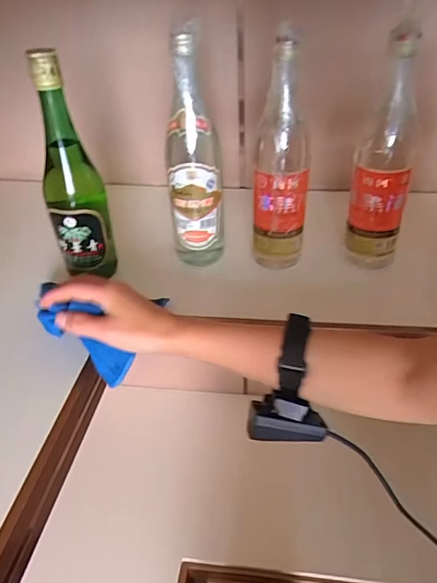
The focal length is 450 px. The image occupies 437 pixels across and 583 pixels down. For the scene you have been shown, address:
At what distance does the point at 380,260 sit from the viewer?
1.852 ft

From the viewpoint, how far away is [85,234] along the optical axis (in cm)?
52.9

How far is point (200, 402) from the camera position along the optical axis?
0.834 metres

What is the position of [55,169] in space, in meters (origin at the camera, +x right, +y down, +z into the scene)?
(-0.186, -0.140, 0.512)

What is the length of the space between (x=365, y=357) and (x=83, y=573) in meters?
0.697

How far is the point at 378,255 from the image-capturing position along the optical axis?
560mm

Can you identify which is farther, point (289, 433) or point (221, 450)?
point (221, 450)

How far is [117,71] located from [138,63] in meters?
0.056

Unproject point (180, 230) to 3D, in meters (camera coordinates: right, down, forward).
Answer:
(-0.048, -0.078, 0.566)

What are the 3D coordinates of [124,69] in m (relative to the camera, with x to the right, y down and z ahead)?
(-0.163, -0.385, 0.778)

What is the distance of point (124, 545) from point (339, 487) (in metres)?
0.405

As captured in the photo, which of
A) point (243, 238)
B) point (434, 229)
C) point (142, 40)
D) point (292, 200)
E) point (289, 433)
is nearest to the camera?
point (289, 433)

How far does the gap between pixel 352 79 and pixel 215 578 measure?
2.792 feet

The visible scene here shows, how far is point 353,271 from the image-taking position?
0.667 m

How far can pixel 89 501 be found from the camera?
2.664 feet

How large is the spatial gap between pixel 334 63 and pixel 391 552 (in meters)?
0.787

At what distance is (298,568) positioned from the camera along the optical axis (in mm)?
783

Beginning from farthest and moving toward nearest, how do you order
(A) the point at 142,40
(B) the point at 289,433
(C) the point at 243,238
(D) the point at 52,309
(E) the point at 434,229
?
(C) the point at 243,238 > (E) the point at 434,229 > (A) the point at 142,40 > (D) the point at 52,309 > (B) the point at 289,433

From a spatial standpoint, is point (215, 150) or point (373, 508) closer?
point (215, 150)

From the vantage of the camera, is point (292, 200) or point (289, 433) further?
point (292, 200)

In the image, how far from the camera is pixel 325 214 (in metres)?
0.798

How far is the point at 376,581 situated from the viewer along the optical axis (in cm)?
75.8

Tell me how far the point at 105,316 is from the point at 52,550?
22.79 inches
